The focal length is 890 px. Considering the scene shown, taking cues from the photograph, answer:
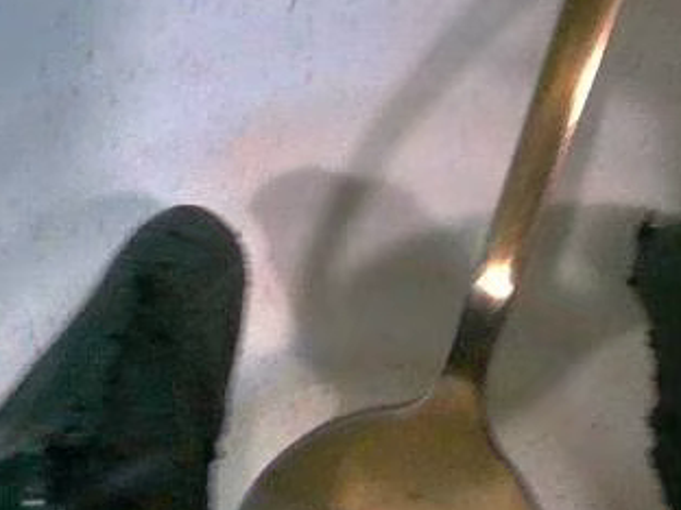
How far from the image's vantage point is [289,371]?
0.123 metres

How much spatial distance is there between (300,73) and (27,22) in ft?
0.103

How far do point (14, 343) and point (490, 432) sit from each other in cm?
5.9

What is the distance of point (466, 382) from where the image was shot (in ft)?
0.340

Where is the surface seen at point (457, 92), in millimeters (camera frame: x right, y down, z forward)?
(14, -20, 105)

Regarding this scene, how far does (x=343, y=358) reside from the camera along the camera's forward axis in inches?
4.78

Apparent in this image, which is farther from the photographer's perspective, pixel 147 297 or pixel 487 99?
pixel 487 99

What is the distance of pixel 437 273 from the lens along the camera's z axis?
0.115 m

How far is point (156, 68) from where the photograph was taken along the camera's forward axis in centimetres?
10.5

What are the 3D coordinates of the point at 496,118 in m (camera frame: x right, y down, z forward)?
(0.019, -0.016, 0.105)

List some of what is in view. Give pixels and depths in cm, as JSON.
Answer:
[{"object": "gold spoon", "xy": [496, 323], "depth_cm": 10.8}]

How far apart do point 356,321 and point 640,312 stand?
0.120 feet

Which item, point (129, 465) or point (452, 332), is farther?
point (452, 332)

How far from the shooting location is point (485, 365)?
10.7cm

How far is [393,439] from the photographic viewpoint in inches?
4.03

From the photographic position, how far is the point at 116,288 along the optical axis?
3.33 inches
